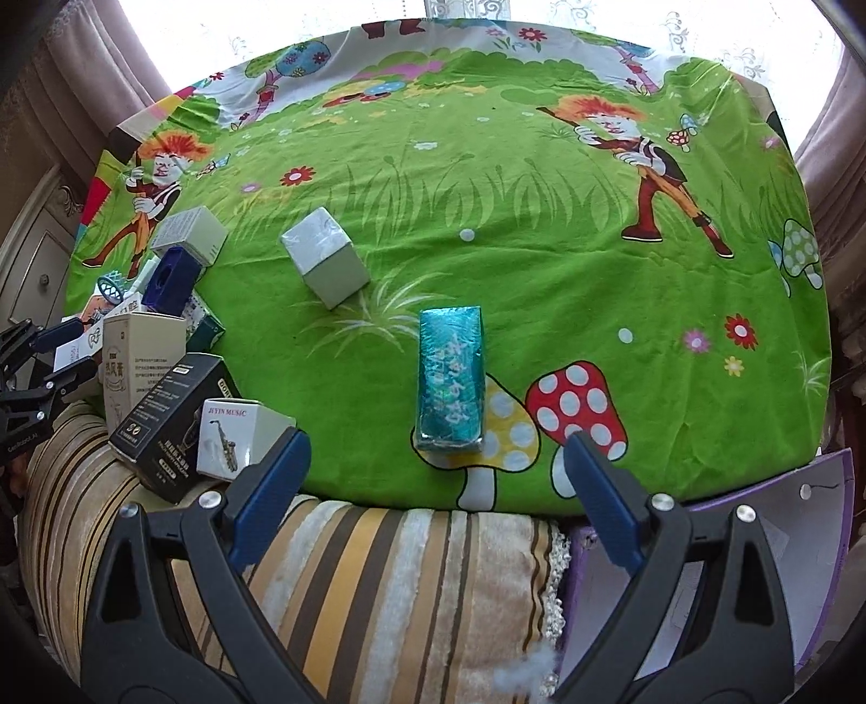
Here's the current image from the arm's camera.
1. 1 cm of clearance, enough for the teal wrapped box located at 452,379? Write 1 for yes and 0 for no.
0
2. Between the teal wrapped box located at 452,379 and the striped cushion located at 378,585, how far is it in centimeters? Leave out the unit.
9.5
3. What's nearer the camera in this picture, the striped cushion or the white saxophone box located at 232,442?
striped cushion
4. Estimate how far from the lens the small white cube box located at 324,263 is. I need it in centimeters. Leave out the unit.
17.0
